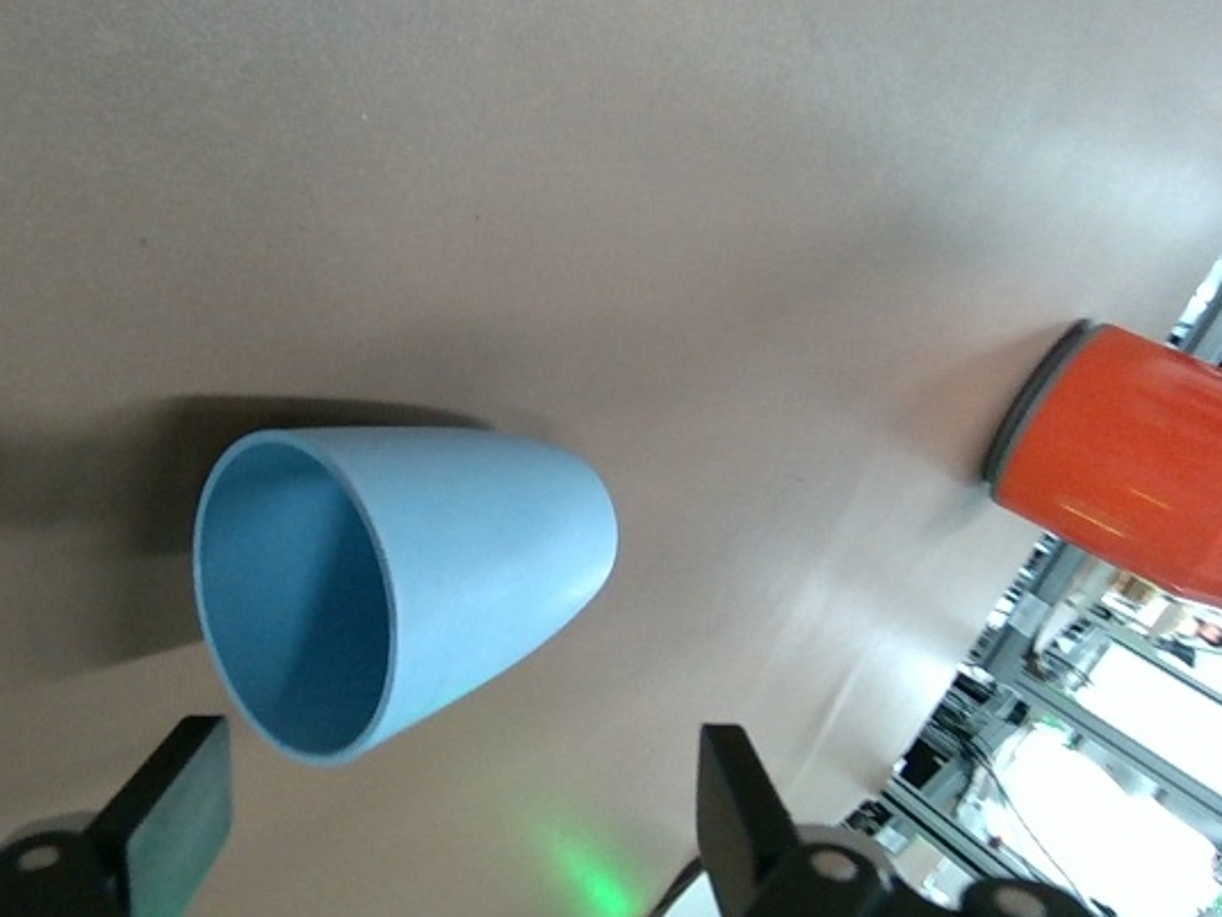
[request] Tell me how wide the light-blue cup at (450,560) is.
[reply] 6.4 cm.
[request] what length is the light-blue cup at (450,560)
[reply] 9.8 cm.
